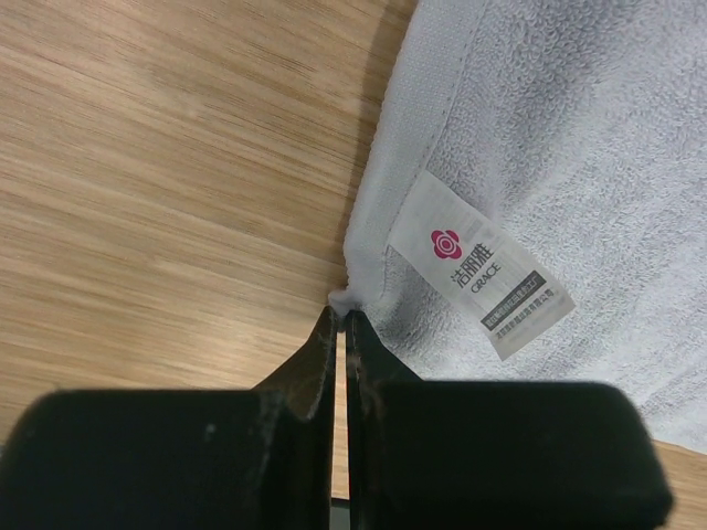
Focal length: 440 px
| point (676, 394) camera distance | 0.194 metres. |
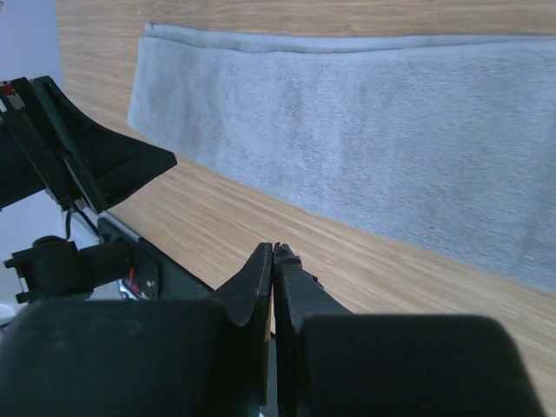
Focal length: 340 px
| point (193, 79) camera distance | 0.357 metres. |
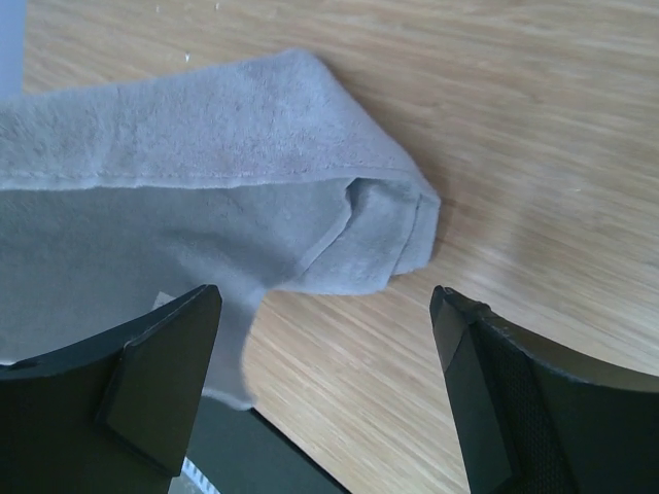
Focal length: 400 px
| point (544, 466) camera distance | 0.073 metres. |
